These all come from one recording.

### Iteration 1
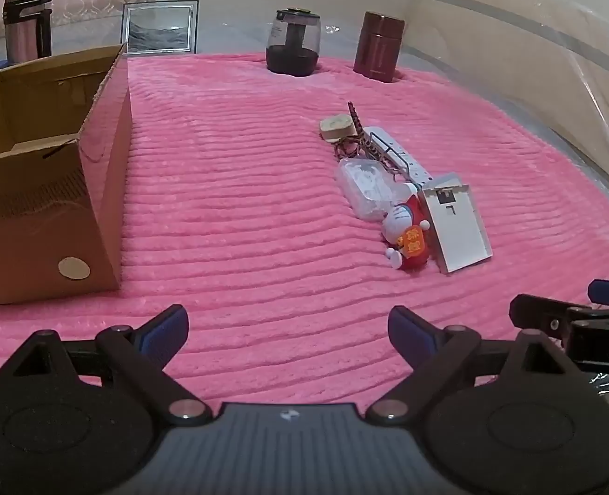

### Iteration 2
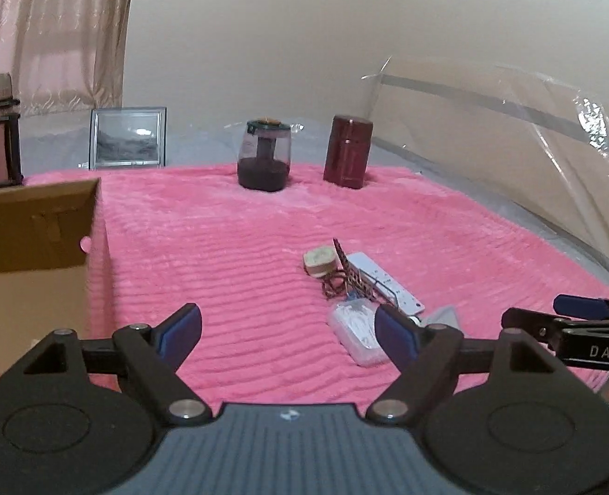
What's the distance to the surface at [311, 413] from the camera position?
approximately 2.4in
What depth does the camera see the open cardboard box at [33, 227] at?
approximately 14.3in
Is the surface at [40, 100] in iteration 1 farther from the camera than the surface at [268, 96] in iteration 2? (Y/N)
N
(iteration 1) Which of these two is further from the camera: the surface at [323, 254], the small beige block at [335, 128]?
the small beige block at [335, 128]
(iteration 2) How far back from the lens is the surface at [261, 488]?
approximately 1.7in
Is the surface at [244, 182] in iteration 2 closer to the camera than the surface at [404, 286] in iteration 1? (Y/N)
N
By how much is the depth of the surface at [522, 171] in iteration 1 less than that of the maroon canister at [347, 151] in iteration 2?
11.6in
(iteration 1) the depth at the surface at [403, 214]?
approximately 12.8in
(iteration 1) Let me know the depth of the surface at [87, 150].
approximately 7.0in
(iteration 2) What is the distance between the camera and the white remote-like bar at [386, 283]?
approximately 19.5in
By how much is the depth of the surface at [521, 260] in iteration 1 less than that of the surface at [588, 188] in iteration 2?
17.2in
